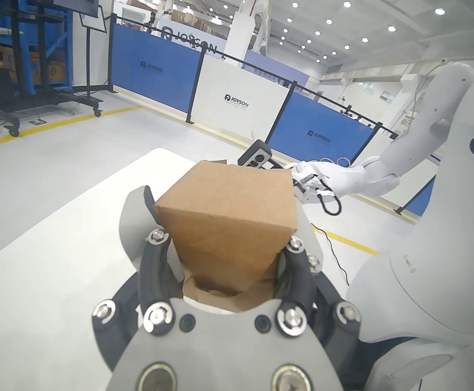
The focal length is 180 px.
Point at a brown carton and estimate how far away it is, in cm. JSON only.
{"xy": [229, 220], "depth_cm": 9.0}
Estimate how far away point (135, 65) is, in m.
2.829
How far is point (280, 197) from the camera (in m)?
0.103
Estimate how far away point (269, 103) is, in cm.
276.7
